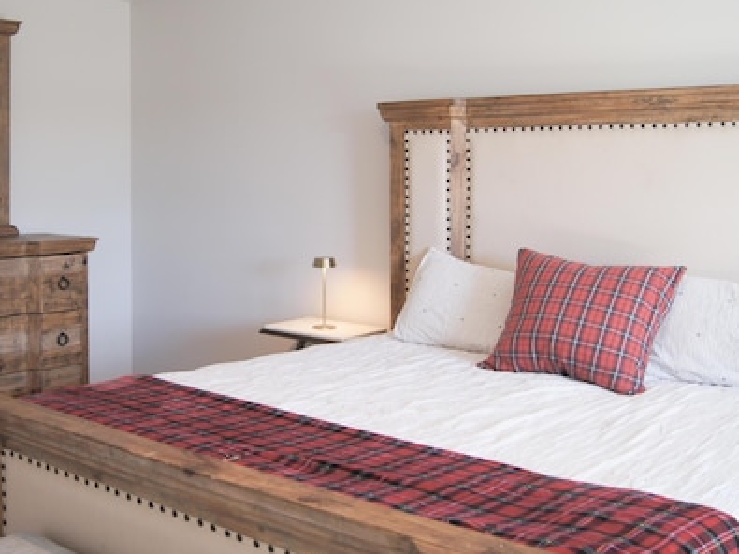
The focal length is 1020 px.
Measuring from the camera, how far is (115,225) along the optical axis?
5.49 meters

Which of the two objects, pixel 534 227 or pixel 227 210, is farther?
pixel 227 210

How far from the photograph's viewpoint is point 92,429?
2.36 meters

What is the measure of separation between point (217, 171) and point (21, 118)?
1038mm

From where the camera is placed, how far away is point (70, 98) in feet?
17.2

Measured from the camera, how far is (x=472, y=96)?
4.08 metres

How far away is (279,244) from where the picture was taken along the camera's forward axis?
191 inches

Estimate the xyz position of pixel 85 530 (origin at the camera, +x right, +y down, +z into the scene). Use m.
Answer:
(-0.68, 0.61, 2.39)

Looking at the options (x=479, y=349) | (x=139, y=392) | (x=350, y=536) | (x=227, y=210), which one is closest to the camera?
(x=350, y=536)

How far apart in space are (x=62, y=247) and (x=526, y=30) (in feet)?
7.59

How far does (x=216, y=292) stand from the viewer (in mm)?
5157

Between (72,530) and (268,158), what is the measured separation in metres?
2.71

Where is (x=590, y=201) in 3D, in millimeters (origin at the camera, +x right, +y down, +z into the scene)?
(787, -272, 3714)

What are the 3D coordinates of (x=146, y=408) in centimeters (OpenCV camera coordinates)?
(-60, 36, 271)

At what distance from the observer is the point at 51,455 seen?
2.43 m

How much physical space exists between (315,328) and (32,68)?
209 centimetres

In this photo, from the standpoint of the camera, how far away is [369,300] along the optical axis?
14.8ft

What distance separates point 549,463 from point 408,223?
6.49ft

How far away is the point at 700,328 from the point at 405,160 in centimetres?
144

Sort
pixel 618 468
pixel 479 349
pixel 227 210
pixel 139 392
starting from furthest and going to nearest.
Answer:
pixel 227 210
pixel 479 349
pixel 139 392
pixel 618 468

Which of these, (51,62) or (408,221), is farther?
(51,62)

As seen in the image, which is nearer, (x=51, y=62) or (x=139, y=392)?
(x=139, y=392)

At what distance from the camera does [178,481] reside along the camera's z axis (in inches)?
82.8
